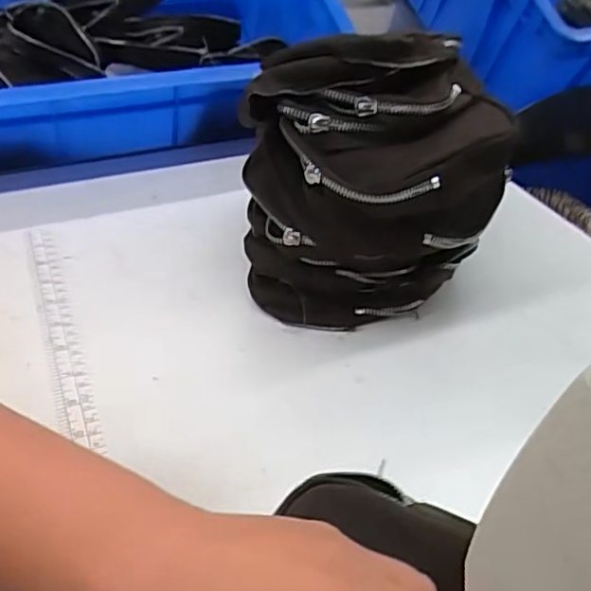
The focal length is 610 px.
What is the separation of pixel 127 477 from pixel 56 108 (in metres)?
0.40

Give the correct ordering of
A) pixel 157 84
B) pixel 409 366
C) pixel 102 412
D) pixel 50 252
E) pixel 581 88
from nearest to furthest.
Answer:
1. pixel 102 412
2. pixel 409 366
3. pixel 50 252
4. pixel 157 84
5. pixel 581 88

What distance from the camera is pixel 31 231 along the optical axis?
498 millimetres

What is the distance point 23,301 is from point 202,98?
273 millimetres

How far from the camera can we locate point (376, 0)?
1.04 meters

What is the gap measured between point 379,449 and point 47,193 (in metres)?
0.39

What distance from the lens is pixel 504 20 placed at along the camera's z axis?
32.53 inches

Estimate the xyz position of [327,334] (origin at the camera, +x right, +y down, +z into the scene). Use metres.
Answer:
(0.022, 0.027, 0.427)

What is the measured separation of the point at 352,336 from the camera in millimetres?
427

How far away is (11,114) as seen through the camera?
0.54 meters

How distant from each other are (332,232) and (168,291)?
0.442 feet

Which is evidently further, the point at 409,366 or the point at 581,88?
the point at 581,88

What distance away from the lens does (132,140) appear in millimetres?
607

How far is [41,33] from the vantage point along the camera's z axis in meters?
0.63

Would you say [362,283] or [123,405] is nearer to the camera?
[123,405]

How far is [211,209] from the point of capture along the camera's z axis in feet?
1.78

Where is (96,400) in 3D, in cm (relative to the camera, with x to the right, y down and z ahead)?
(-12.1, 6.4, 37.2)

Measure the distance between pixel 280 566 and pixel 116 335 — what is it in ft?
0.76

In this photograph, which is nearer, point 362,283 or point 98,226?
point 362,283

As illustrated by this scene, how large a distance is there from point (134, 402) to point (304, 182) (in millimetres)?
175

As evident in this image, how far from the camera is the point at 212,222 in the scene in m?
0.53

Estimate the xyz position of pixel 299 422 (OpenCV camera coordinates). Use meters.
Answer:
(0.003, 0.076, 0.362)

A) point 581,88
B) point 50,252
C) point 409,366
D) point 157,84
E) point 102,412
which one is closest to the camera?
point 102,412
